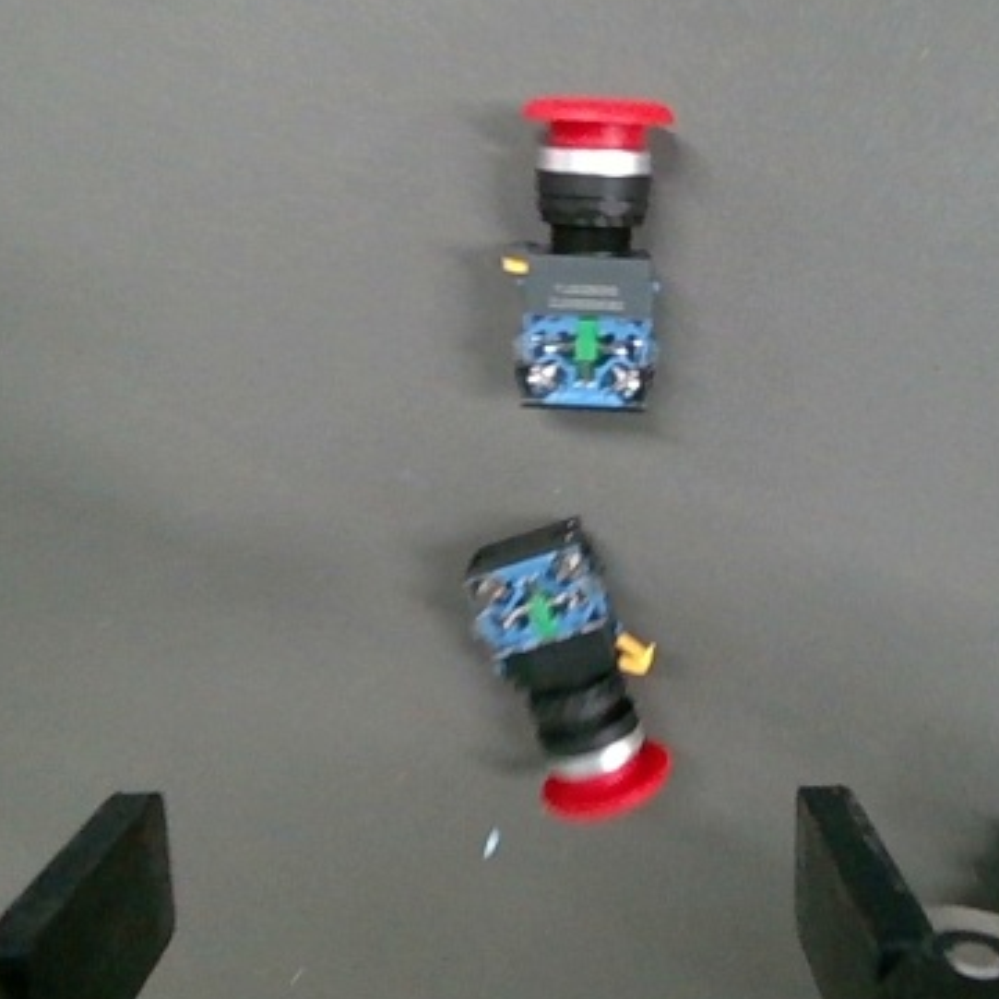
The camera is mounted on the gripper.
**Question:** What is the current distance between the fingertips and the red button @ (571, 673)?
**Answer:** roughly 13.3 centimetres

